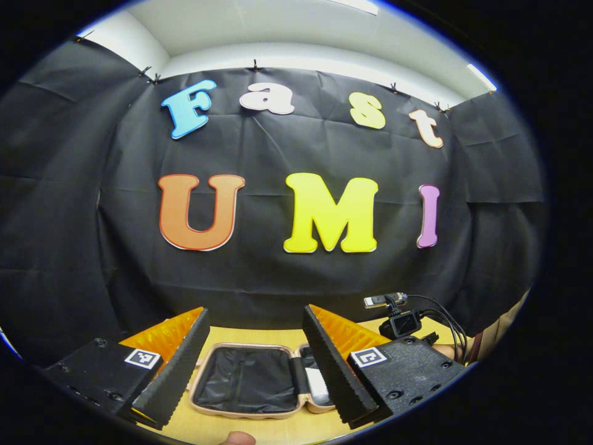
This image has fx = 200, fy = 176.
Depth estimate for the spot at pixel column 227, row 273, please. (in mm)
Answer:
About 570 millimeters from the camera.
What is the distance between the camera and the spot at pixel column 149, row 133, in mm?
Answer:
Estimated at 506 millimeters.
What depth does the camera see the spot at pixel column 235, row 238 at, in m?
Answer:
Roughly 0.584 meters.
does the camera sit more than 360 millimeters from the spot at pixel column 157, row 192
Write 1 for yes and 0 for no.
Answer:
1
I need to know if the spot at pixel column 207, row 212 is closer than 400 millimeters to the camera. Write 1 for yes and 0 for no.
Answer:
0
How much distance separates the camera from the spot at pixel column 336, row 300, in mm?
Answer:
The depth is 619 millimeters.
